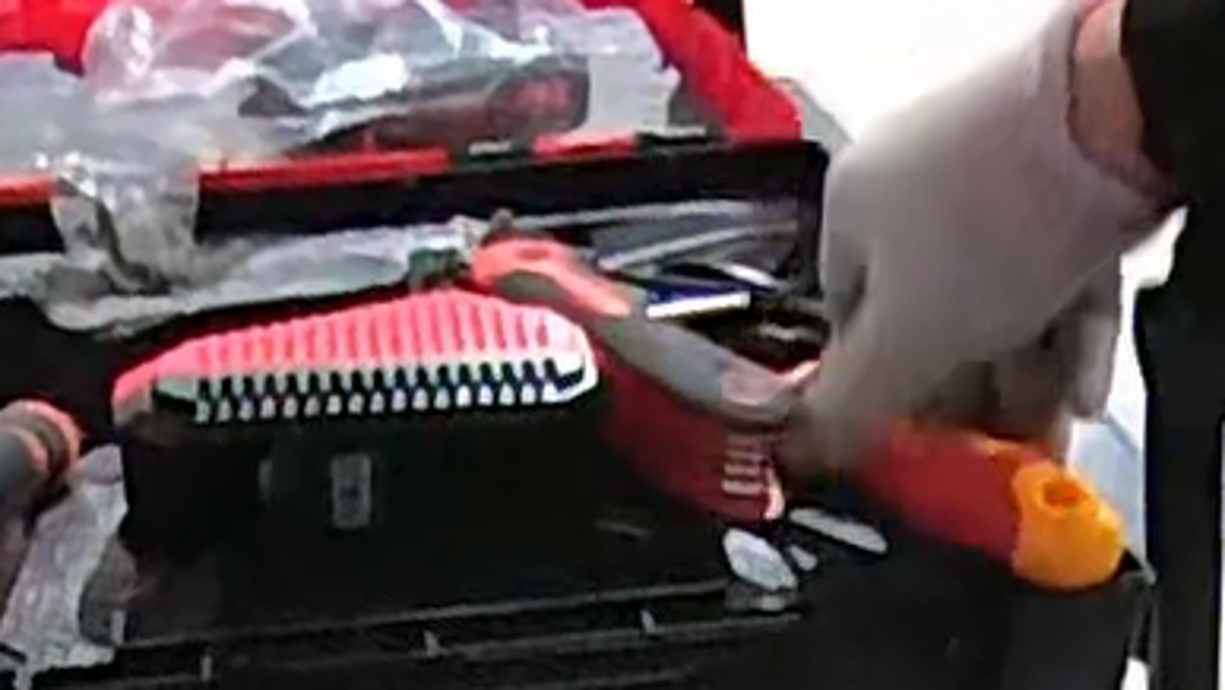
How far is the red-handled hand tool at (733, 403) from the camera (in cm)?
56.5
